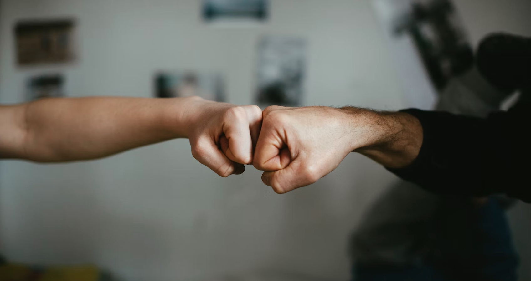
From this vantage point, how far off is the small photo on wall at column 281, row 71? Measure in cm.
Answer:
It's about 68.0 centimetres away.
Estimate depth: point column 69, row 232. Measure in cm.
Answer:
Depth: 80.6 centimetres.
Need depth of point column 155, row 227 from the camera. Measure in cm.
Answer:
Maybe 77.5 centimetres.
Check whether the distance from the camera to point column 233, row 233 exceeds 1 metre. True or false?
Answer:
false
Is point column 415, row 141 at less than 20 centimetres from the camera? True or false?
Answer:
false
